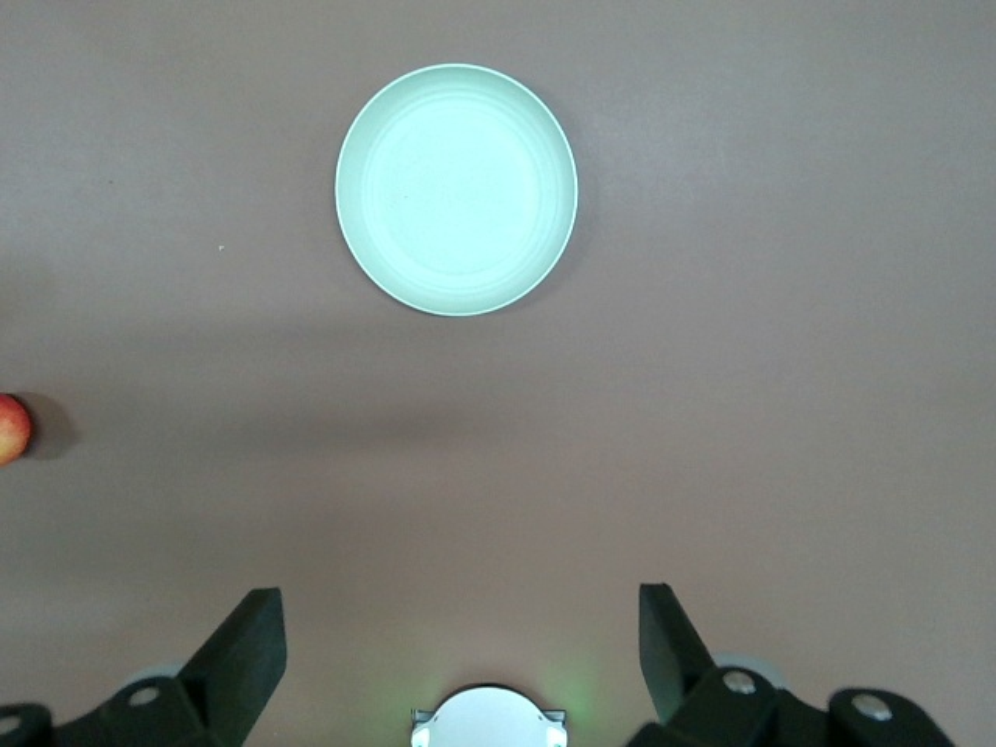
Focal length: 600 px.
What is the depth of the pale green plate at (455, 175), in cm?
53.8
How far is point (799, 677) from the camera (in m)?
0.701
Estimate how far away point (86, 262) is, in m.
0.601
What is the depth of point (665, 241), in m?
0.584
